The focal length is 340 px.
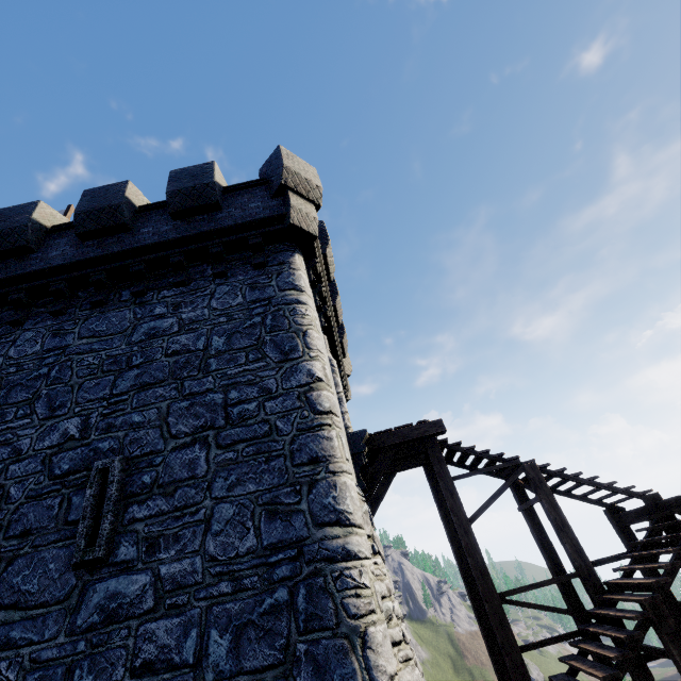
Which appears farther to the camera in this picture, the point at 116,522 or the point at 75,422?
the point at 75,422

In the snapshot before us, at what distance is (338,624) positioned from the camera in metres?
4.32

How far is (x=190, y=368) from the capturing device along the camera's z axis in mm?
6914

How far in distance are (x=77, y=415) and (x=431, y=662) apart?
4108 inches

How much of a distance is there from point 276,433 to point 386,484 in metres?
6.13

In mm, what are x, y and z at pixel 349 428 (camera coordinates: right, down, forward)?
(238, 2310, 8961)

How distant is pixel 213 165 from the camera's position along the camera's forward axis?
9.73 m

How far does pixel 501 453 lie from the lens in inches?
373

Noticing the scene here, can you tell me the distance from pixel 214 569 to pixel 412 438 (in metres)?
5.36

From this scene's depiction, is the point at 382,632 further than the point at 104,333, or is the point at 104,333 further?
the point at 104,333

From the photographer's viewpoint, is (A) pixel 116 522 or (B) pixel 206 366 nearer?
(A) pixel 116 522

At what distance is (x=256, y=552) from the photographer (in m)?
4.89

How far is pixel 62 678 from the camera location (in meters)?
4.33

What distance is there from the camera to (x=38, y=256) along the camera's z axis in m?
8.99

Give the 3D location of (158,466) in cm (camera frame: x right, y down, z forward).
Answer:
(-311, 215, 580)

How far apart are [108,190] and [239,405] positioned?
25.8 ft

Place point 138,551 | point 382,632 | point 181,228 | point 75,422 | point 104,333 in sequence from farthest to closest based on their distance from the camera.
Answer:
point 181,228
point 104,333
point 75,422
point 138,551
point 382,632

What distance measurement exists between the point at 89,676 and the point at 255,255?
304 inches

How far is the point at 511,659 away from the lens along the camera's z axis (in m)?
7.10

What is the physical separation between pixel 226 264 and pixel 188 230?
1502 millimetres

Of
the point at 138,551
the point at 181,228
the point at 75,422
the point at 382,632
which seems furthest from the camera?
the point at 181,228

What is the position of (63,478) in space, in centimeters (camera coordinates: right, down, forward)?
(-478, 238, 588)

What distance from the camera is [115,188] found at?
9.59 m
